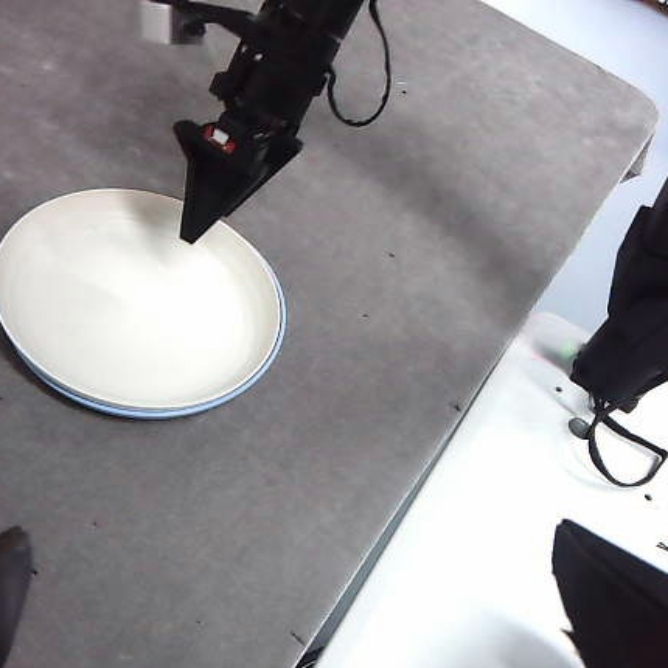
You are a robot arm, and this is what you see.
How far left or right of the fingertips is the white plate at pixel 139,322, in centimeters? left: 11.7 centimeters
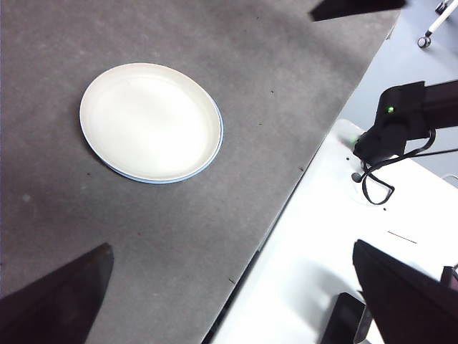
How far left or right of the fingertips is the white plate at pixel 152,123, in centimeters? left: 13.1 centimeters
